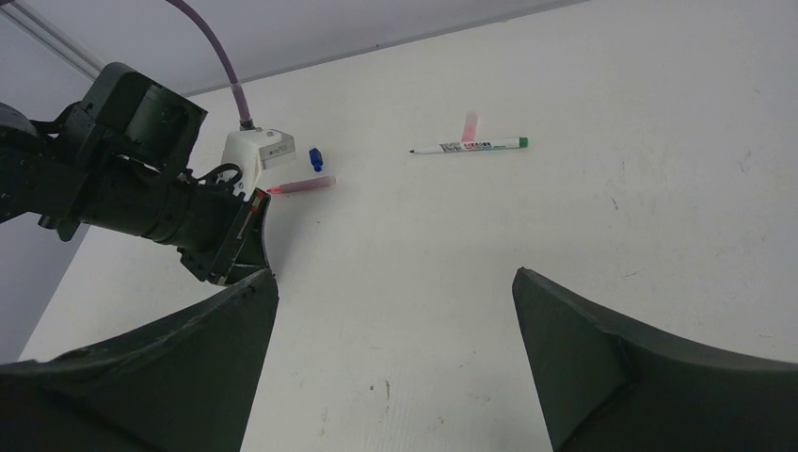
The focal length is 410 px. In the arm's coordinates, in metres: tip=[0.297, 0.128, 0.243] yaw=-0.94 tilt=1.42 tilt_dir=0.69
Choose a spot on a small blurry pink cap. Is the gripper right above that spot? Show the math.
Small blurry pink cap: pixel (468, 125)
Spot straight below the gripper: (505, 381)
Offset right in the picture ≈ -0.005 m
Offset up in the picture ≈ 0.281 m
Picture right, in the arm's axes = (cos(yaw), sin(yaw)) = (cos(-0.94), sin(-0.94)) = (0.590, -0.808)
Picture up, in the arm's axes = (-sin(yaw), cos(yaw)) = (0.808, 0.590)
Move = offset right · picture right + offset up · picture up = -0.005 · (0.590, -0.808) + 0.281 · (0.808, 0.590) = (0.224, 0.170) m
Target = tip + move = (0.297, 0.128) + (0.224, 0.170) = (0.521, 0.298) m
Length of the move = √(0.224² + 0.170²) = 0.281 m
Lined up (within 0.02 m)? 0.281 ≥ 0.02, so no
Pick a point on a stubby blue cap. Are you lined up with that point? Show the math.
Stubby blue cap: pixel (316, 158)
Spot straight below the gripper: (505, 381)
Offset right in the picture ≈ -0.203 m
Offset up in the picture ≈ 0.285 m
Picture right, in the arm's axes = (cos(yaw), sin(yaw)) = (cos(-0.94), sin(-0.94)) = (0.590, -0.808)
Picture up, in the arm's axes = (-sin(yaw), cos(yaw)) = (0.808, 0.590)
Move = offset right · picture right + offset up · picture up = -0.203 · (0.590, -0.808) + 0.285 · (0.808, 0.590) = (0.111, 0.332) m
Target = tip + move = (0.297, 0.128) + (0.111, 0.332) = (0.408, 0.460) m
Length of the move = √(0.111² + 0.332²) = 0.350 m
Lined up (within 0.02 m)? 0.350 ≥ 0.02, so no
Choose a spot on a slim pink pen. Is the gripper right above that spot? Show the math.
Slim pink pen: pixel (303, 185)
Spot straight below the gripper: (505, 381)
Offset right in the picture ≈ -0.223 m
Offset up in the picture ≈ 0.252 m
Picture right, in the arm's axes = (cos(yaw), sin(yaw)) = (cos(-0.94), sin(-0.94)) = (0.590, -0.808)
Picture up, in the arm's axes = (-sin(yaw), cos(yaw)) = (0.808, 0.590)
Move = offset right · picture right + offset up · picture up = -0.223 · (0.590, -0.808) + 0.252 · (0.808, 0.590) = (0.072, 0.329) m
Target = tip + move = (0.297, 0.128) + (0.072, 0.329) = (0.369, 0.457) m
Length of the move = √(0.072² + 0.329²) = 0.337 m
Lined up (within 0.02 m)? 0.337 ≥ 0.02, so no
